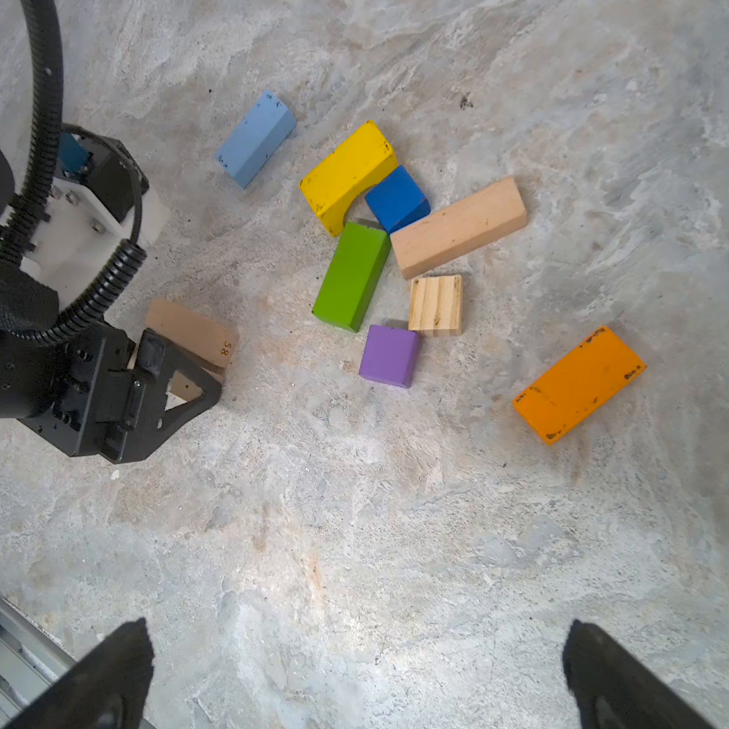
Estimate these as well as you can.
In a horizontally flipped copy of this photo, which side would the orange wooden bar at <579, 384> be on compared with the yellow arched wooden block at <347, 175>, left or right? -> left
To extend this photo's scene beyond the orange wooden bar at <579, 384>, continuing away from the gripper, should I add canvas on the left or right edge? -> right
Printing this photo line by line beginning at the top, would the dark-blue wooden cube at <397, 197> start printing earlier than the purple wooden cube at <390, 356>? -> yes
Which edge of the photo, right or left, is the light-blue wooden bar at <255, 138> nearer to? -> left
If objects were handed over in order from the top of the image to the bottom, which of the purple wooden cube at <390, 356> or the yellow arched wooden block at <347, 175> would be handed over last? -> the purple wooden cube
